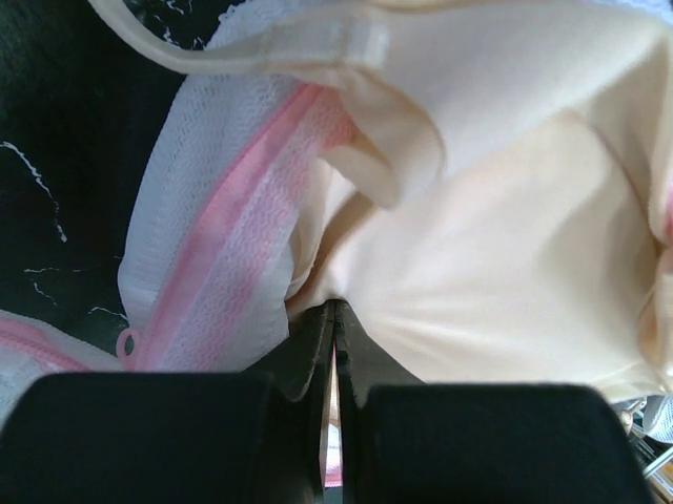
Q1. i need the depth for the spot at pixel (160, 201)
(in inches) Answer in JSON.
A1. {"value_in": 3.8}

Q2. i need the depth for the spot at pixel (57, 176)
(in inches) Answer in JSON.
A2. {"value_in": 3.4}

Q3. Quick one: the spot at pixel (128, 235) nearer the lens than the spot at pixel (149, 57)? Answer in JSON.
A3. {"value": false}

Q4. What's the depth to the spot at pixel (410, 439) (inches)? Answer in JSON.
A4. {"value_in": 1.2}

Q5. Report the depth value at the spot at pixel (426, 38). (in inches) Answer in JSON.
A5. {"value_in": 3.7}

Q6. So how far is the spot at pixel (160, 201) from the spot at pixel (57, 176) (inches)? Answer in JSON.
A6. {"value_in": 0.8}

